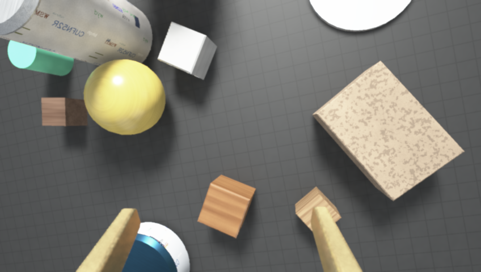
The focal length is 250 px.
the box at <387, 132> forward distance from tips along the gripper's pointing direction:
78 mm
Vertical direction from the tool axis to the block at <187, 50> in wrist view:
up
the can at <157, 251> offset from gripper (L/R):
left 69 mm
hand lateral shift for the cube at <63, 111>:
left 168 mm
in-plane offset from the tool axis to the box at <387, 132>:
right 112 mm, up 3 mm
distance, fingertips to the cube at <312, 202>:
117 mm
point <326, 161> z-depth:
232 mm
